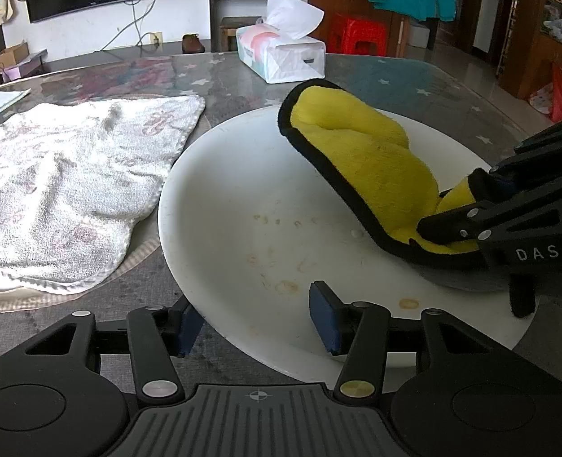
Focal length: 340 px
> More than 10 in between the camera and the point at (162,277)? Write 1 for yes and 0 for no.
0
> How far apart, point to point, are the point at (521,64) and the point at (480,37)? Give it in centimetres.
161.4 cm.
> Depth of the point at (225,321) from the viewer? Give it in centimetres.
12.2 cm.
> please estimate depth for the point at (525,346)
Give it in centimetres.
15.6 cm.
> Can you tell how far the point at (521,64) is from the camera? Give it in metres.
2.512 m.
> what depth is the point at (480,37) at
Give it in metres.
3.662 m.
